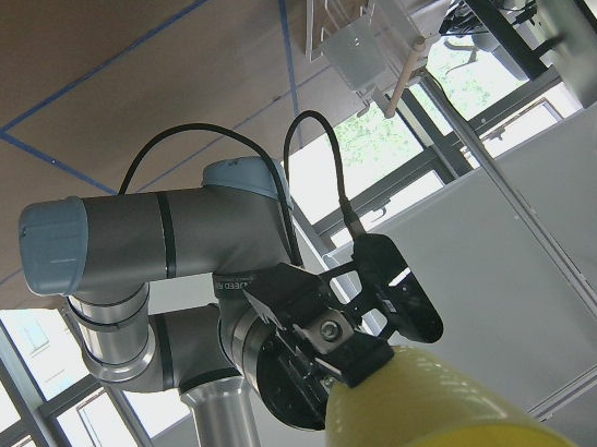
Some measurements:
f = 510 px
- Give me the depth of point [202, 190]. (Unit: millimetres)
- 458 mm
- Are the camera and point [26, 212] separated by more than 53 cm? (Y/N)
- N
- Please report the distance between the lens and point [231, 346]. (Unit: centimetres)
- 43.2 cm
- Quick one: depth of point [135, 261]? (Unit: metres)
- 0.413 m
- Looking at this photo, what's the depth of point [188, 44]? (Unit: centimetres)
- 67.2 cm
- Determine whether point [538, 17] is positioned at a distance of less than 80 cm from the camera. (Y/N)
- N
